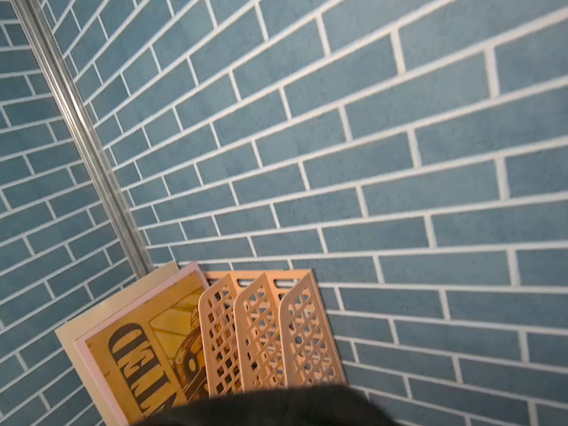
| depth order the spot at pixel <207, 243> vs the spot at pixel <471, 178> - farther | spot at pixel <207, 243> |
| the spot at pixel <352, 253> depth value (mm) | 453 |
| farther item, the spot at pixel <139, 112> vs the spot at pixel <257, 158> | spot at pixel <139, 112> |
